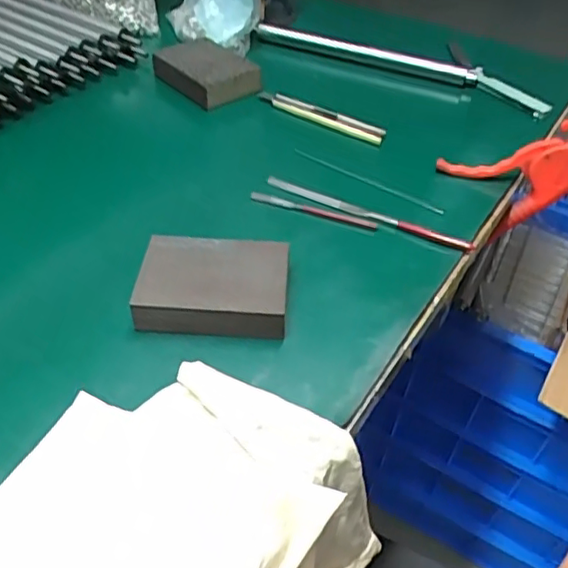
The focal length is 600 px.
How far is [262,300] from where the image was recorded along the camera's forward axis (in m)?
0.38

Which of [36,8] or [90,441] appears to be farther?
[36,8]

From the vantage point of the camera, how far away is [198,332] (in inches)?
15.22

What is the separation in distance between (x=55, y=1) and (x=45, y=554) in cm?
63.6

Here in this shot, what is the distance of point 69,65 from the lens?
0.61 m

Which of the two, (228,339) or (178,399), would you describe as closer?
(178,399)

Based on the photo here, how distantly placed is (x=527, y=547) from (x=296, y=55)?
788 mm

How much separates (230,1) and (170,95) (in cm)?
15.2

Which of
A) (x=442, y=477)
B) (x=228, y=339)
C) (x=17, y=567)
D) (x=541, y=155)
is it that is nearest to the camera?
(x=17, y=567)

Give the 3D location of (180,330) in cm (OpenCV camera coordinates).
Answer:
(-6.6, 3.0, 38.6)

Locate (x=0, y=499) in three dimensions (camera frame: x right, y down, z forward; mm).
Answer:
(-141, 107, 300)

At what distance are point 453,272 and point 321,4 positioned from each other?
23.53 inches

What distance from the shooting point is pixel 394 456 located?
988mm

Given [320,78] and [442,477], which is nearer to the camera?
[320,78]

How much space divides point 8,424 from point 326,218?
0.899 ft

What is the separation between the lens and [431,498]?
98.2 cm

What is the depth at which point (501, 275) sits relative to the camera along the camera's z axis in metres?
0.84

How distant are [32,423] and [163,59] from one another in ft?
1.41

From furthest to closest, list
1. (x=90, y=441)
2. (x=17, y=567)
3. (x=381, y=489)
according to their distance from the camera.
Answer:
1. (x=381, y=489)
2. (x=90, y=441)
3. (x=17, y=567)

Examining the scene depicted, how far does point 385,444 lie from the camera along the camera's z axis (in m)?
0.99

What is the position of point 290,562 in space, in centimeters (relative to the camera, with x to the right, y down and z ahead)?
(0.3, 13.6, 29.4)

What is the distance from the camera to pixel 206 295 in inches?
14.92

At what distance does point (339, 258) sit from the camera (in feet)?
1.47
